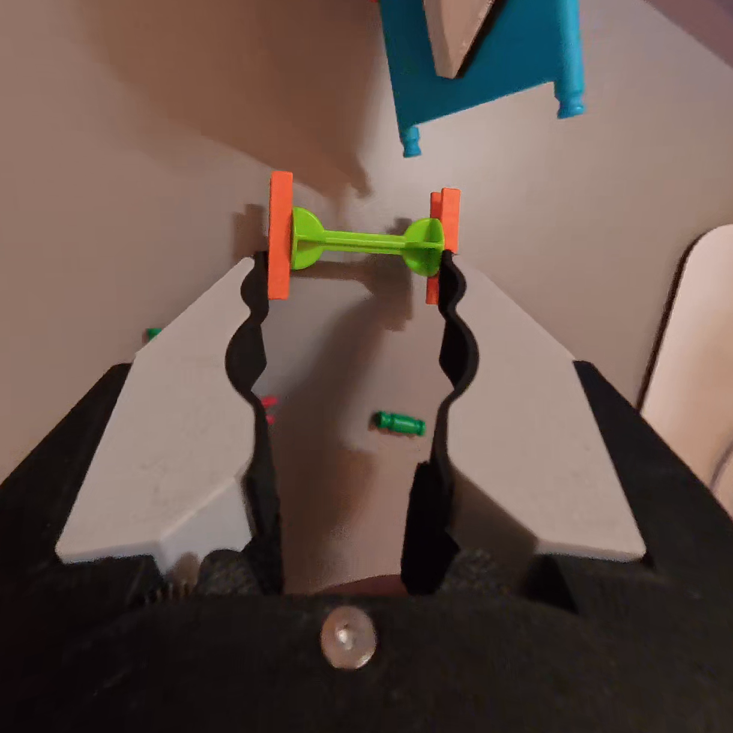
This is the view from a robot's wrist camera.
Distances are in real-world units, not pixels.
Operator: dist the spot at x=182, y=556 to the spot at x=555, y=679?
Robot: Looks like 4.6 centimeters.
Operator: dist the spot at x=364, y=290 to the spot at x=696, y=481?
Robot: Looks like 11.5 centimeters.
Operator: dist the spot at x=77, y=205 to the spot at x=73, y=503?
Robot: Looks like 11.0 centimeters.
